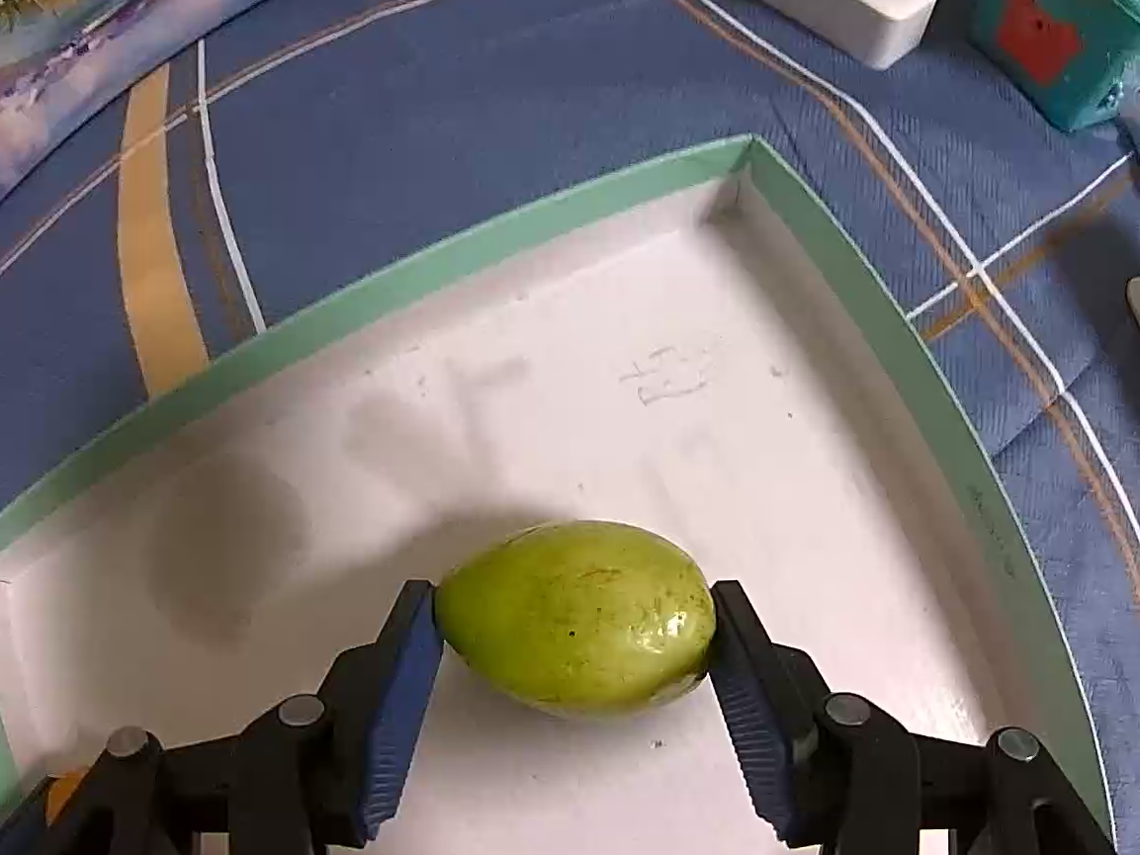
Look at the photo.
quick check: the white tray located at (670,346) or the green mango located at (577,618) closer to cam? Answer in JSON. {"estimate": "green mango"}
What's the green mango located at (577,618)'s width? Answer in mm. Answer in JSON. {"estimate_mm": 34}
